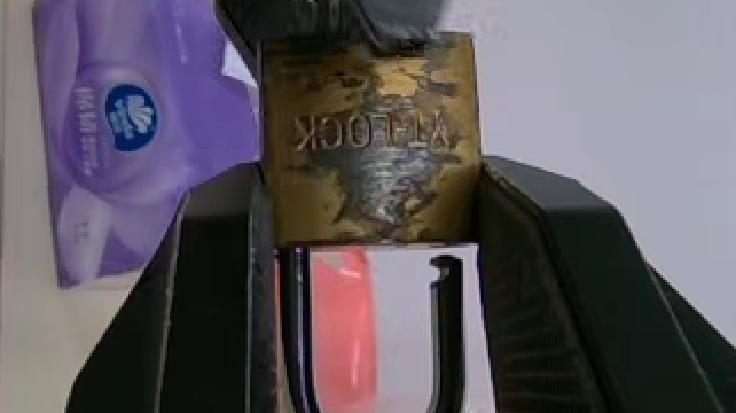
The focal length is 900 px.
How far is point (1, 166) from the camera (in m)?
0.338
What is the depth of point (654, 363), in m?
0.064
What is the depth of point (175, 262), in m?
0.078
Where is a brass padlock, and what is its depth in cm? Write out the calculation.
Pixel: (374, 154)
Endpoints: (264, 146), (479, 138)
Size in pixels = √((479 - 264)² + (146 - 138)²) = 215 px
Real size ≈ 2.3 cm
Distance = focal length · real size / size in pixels = 900 · 2.3 / 215 = 9.6 cm
